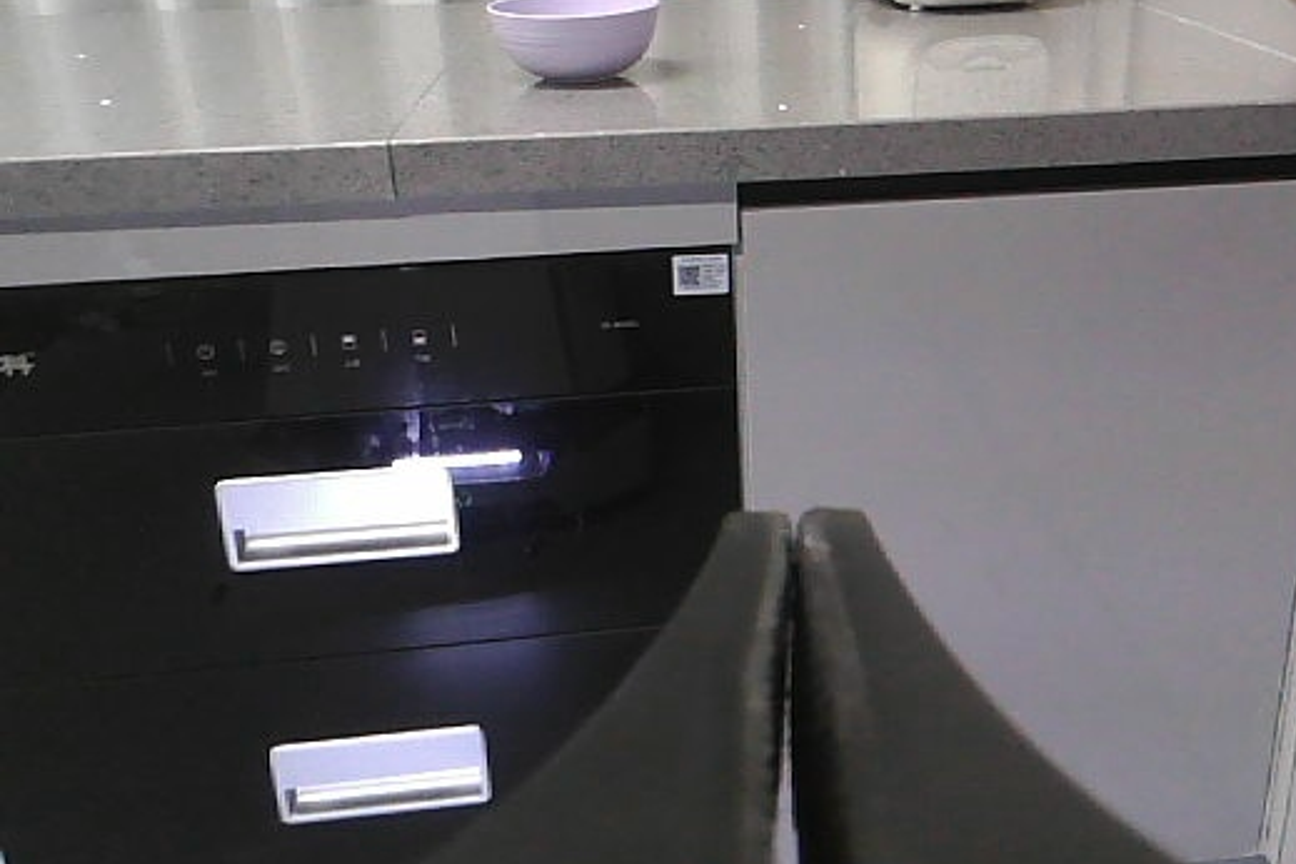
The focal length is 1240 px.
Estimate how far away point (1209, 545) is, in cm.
102.4
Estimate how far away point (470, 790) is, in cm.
101.3
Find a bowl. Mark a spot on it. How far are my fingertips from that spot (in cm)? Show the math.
Where the fingertips would meet: pixel (799, 600), depth ≈ 12.0 cm
Bowl: pixel (558, 33), depth ≈ 92.4 cm
Ahead = object depth - fingertip depth = 92.4 - 12.0 = 80.4 cm
Right of the fingertips ≈ -17.9 cm
Down from the fingertips ≈ -22.2 cm
Straight-line distance = √(ahead² + right² + down²) = √(80.4² + (-17.9)² + (-22.2)²) = 85.3 cm
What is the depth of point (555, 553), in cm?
94.5
